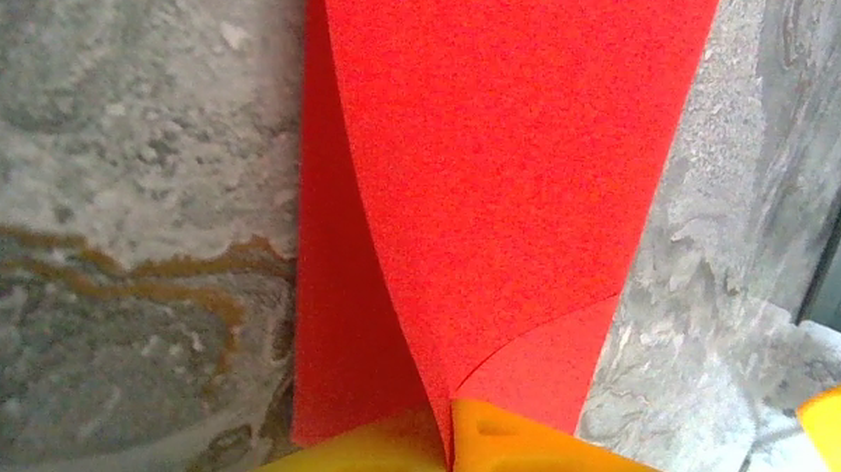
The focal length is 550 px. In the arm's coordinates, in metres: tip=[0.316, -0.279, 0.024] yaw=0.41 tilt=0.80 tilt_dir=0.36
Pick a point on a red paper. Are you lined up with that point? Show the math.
Red paper: at (517, 97)
Going straight down, the gripper lands at: (409, 400)
Gap right in the image ~ 0.023 m
Gap up in the image ~ 0.051 m
Image right, in the arm's axes = (cos(yaw), sin(yaw)) = (cos(0.41), sin(0.41)) = (0.917, 0.399)
Image up, in the arm's axes = (-sin(yaw), cos(yaw)) = (-0.399, 0.917)
Move = gap right * image right + gap up * image up = 0.023 * (0.917, 0.399) + 0.051 * (-0.399, 0.917) = (0.001, 0.056) m
New position = tip + move = (0.316, -0.279) + (0.001, 0.056) = (0.317, -0.223) m
Distance to move = sqrt(0.001**2 + 0.056**2) = 0.056 m
Lined up (within 0.02 m)? 0.056 >= 0.02, so no
